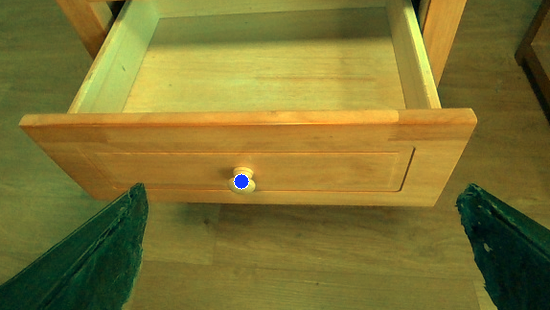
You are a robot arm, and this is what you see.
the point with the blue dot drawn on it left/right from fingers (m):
left by 0.030
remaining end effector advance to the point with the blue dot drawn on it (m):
0.182
